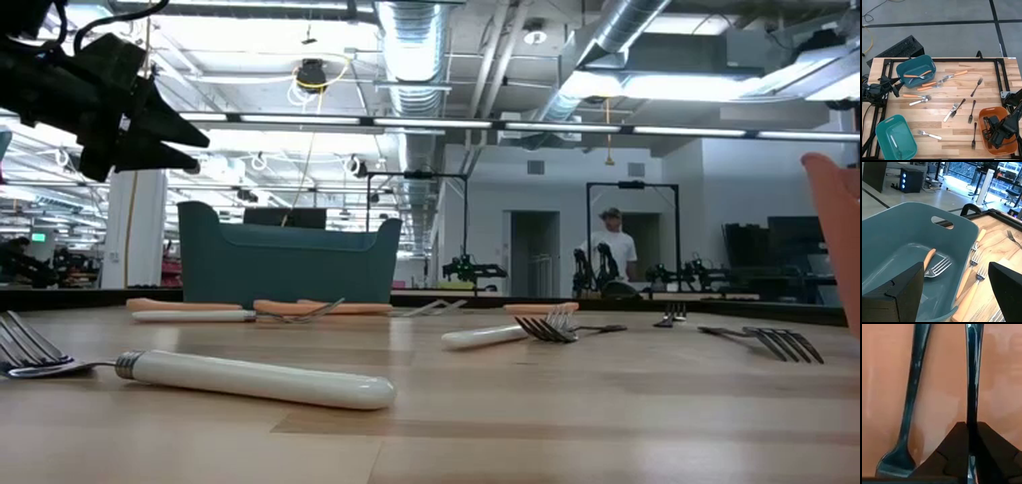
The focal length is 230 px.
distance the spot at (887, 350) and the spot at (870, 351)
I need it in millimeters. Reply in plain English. Measured point to point, the spot at (887, 350) and the spot at (870, 351) are 9 millimeters apart.
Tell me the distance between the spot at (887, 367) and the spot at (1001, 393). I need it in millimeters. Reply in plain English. The distance of the spot at (887, 367) from the spot at (1001, 393) is about 65 millimeters.
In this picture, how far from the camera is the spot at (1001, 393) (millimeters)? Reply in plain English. The z-distance from the camera to the spot at (1001, 393) is 128 millimeters.
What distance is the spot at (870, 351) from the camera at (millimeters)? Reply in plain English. Looking through the camera, the spot at (870, 351) is about 117 millimeters away.
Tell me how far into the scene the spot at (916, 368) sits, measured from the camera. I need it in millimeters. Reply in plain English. The range from the camera to the spot at (916, 368) is 118 millimeters.
